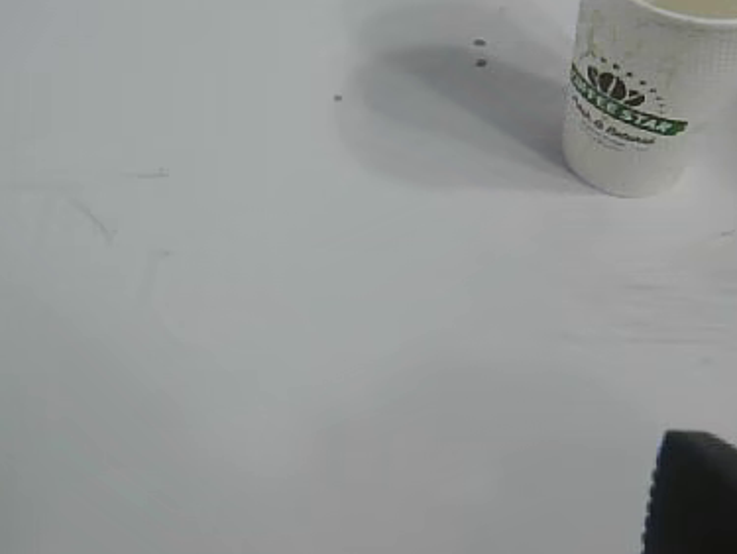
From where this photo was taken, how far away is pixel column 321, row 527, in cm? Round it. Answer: 36 cm
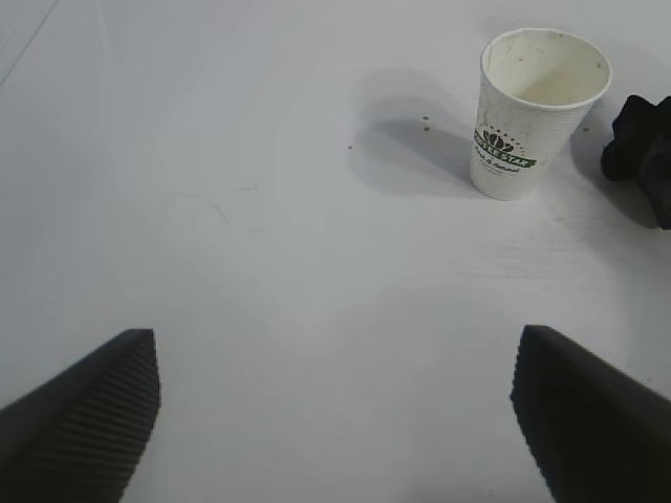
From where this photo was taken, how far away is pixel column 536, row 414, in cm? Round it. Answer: 11 cm
